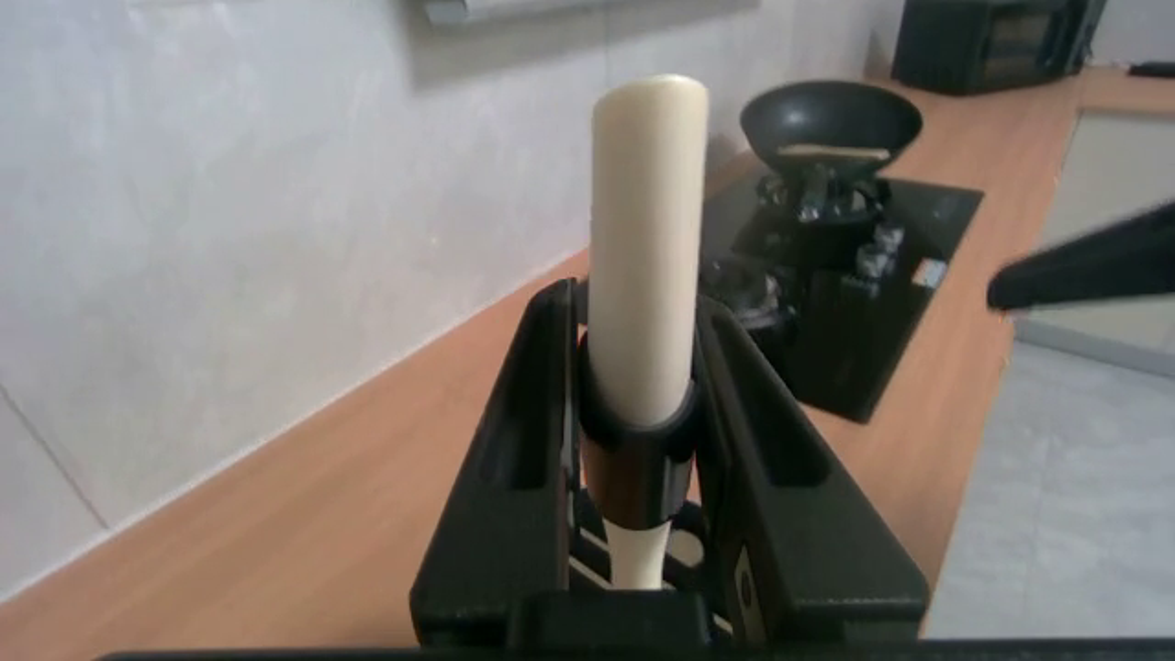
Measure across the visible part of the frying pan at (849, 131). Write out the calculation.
True size: about 27.1 cm
Endpoints: (740, 122), (915, 137)
Apparent size = sqrt((915 - 740)^2 + (137 - 122)^2) = 176 px
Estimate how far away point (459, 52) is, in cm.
67.1
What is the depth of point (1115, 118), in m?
1.337
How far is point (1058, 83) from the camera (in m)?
1.507
